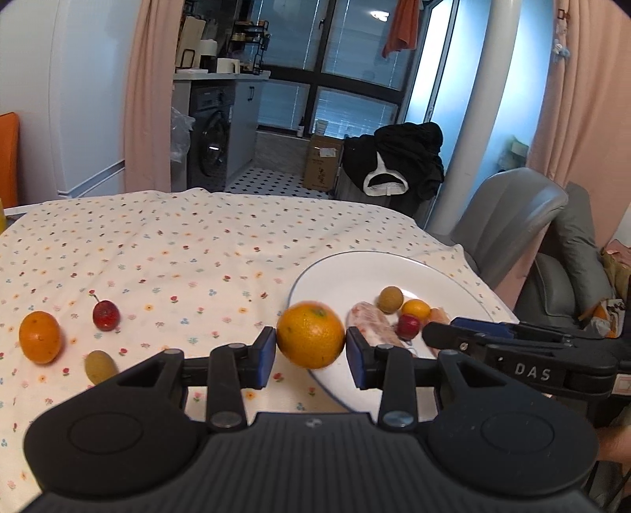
Question: depth of the surface at (187, 159)
Answer: roughly 1.413 m

Question: Guess how far the surface at (207, 322) is from the lens.
Answer: roughly 0.241 m

Question: Estimate the camera's range to the surface at (431, 179).
Answer: roughly 1.064 m

Question: I'm wondering how far the surface at (553, 229) is from the surface at (265, 128).
Answer: roughly 2.485 m

Question: Which one is closer up, the surface at (265, 128) or the surface at (174, 76)?
Answer: the surface at (174, 76)

Question: What's the spatial distance between the surface at (431, 179) and the surface at (207, 322)?
Answer: roughly 1.069 m

Question: does the surface at (553, 229) exceed 0.57 m in distance from the camera
Answer: yes

Question: I'd like to know the distance between the surface at (174, 76) and the surface at (262, 51).
Answer: roughly 1.440 m

